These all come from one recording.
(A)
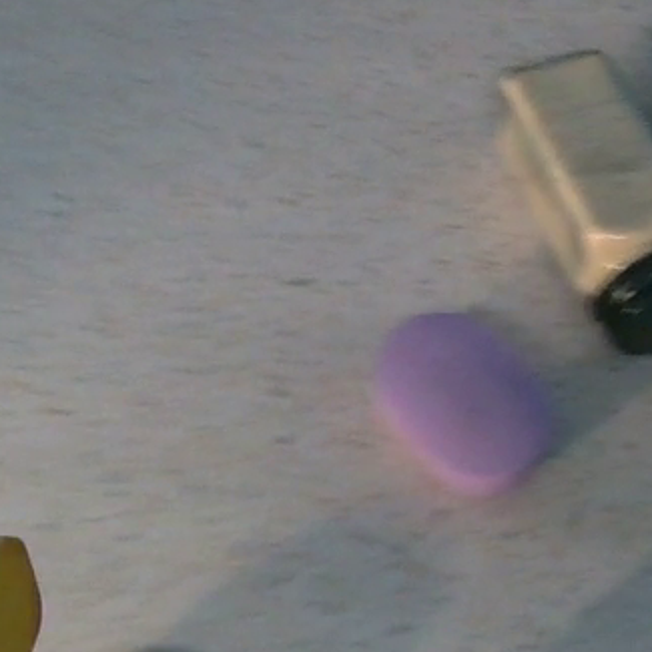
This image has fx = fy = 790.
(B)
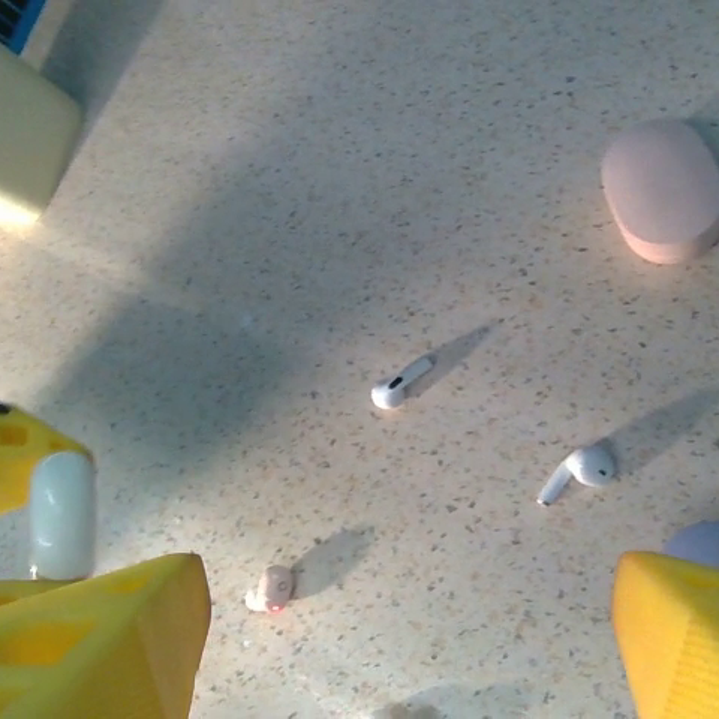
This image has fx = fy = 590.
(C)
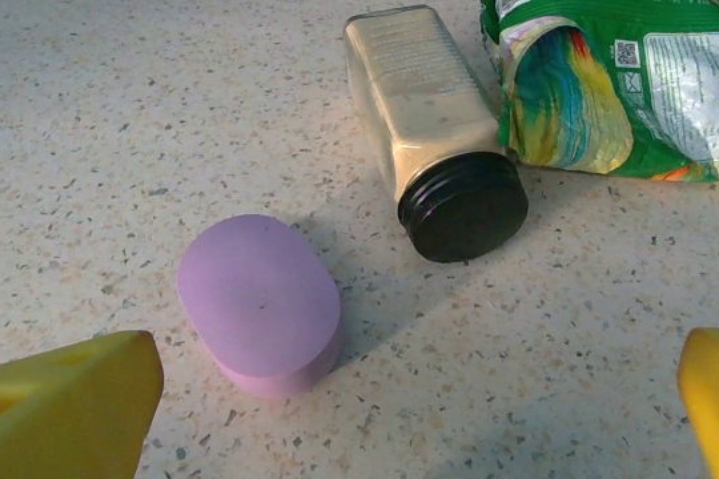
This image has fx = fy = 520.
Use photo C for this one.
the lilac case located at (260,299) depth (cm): 15.3
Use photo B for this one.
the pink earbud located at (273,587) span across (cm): 1.7
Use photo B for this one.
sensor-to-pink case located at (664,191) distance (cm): 23.0
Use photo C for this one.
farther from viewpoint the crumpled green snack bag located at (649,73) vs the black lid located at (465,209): crumpled green snack bag
